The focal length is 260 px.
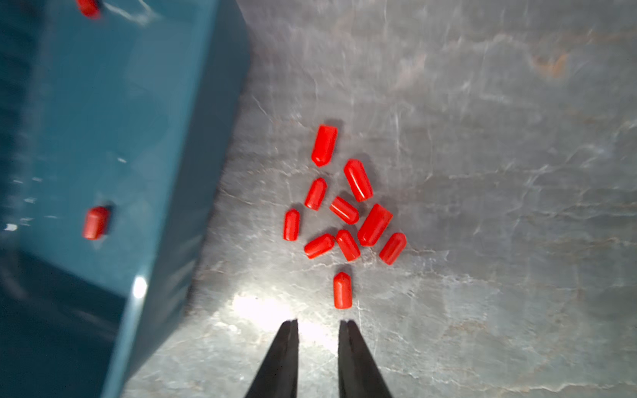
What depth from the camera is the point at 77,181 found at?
17.3cm

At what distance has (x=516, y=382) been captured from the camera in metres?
0.157

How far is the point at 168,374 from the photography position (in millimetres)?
177

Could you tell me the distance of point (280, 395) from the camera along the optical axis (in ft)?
0.244

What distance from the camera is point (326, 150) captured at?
5.92 inches

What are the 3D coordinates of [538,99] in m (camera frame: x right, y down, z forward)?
(0.126, -0.053, 0.148)

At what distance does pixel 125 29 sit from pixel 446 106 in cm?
20.9

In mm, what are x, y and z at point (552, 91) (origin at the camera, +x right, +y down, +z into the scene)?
(133, -57, 147)

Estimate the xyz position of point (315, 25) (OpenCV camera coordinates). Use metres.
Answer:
(-0.002, -0.101, 0.157)

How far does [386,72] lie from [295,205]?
94 mm

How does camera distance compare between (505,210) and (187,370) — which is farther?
(187,370)

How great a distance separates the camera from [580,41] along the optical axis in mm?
146

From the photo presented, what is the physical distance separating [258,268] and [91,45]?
0.178 m

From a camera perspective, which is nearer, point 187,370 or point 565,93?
point 565,93

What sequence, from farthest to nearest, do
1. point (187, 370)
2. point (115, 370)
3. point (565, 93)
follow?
point (187, 370) > point (565, 93) > point (115, 370)

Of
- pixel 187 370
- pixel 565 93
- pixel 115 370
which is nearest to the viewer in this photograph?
pixel 115 370

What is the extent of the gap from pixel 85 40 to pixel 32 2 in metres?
0.031

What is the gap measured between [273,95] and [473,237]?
5.72 inches

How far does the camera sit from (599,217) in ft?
0.487

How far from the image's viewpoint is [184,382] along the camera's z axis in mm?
177

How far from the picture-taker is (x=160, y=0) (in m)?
0.161

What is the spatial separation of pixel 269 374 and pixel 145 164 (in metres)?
0.155

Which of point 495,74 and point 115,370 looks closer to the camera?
point 115,370
